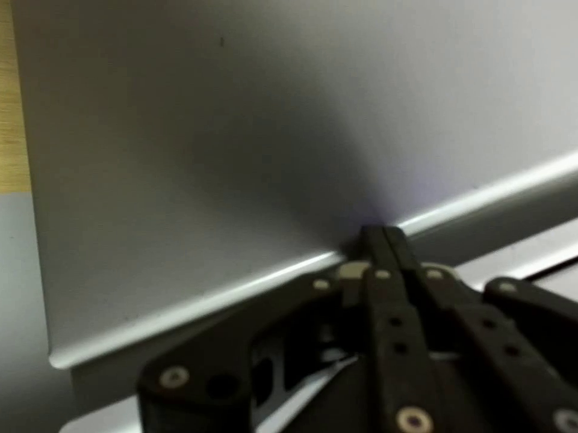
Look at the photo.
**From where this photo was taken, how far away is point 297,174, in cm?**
17.0

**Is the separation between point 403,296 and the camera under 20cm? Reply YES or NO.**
YES

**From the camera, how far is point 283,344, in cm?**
10.6

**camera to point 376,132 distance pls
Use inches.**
6.8

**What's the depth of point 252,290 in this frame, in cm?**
17.2

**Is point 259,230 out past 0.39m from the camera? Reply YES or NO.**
NO

